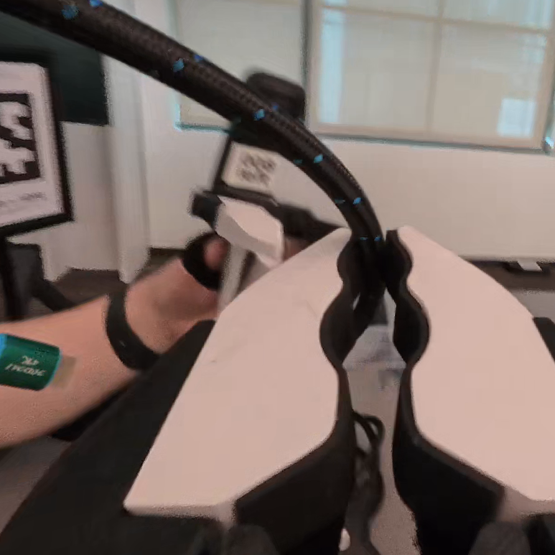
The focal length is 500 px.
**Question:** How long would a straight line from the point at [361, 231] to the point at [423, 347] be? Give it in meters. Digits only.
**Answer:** 0.035

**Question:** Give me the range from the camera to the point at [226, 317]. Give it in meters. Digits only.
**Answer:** 0.100

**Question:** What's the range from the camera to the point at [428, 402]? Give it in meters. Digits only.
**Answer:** 0.075

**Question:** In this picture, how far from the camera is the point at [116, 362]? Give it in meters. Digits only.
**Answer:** 0.413

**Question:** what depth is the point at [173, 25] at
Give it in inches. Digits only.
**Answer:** 110.1

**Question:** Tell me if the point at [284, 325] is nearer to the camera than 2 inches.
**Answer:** no

